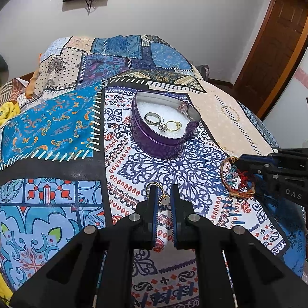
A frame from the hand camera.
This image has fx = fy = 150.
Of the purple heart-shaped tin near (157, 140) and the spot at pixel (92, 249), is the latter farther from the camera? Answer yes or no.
No.

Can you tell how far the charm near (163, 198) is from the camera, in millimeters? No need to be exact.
144 millimetres.

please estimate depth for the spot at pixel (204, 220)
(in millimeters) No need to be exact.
76 millimetres.

